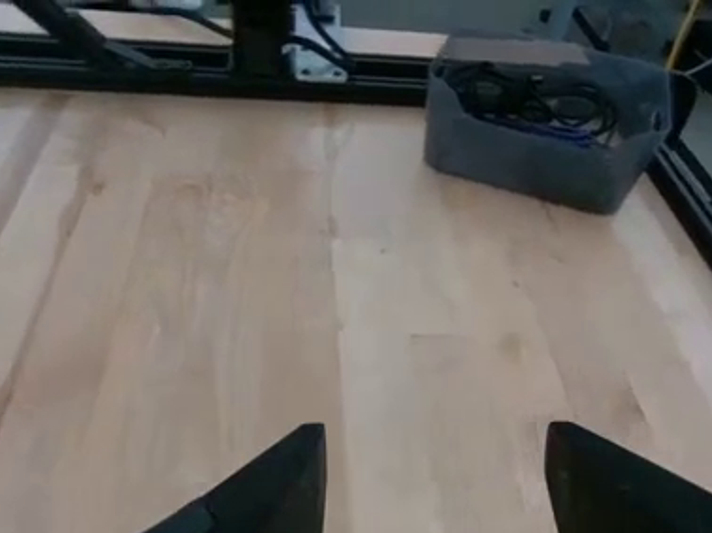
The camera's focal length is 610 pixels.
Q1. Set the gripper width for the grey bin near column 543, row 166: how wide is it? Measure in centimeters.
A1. Approx. 17.7 cm.

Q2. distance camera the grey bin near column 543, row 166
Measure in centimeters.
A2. Approx. 48.5 cm.

